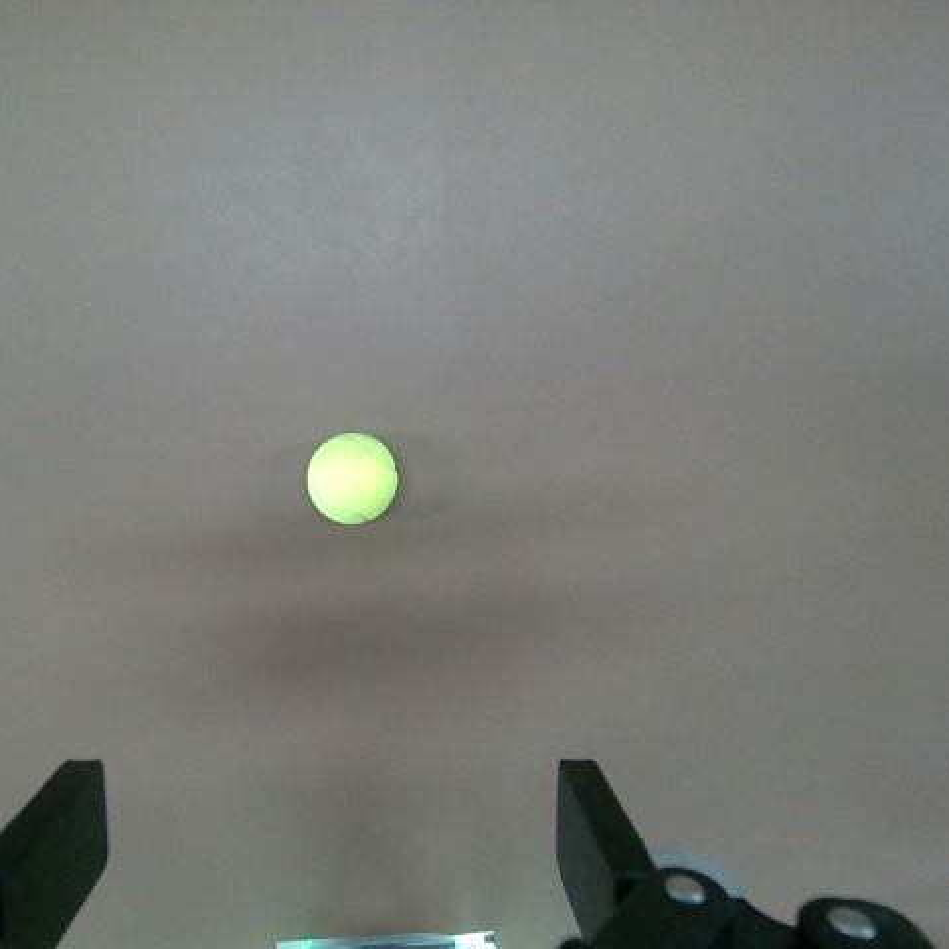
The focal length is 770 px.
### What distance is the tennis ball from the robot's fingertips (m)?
0.380 metres

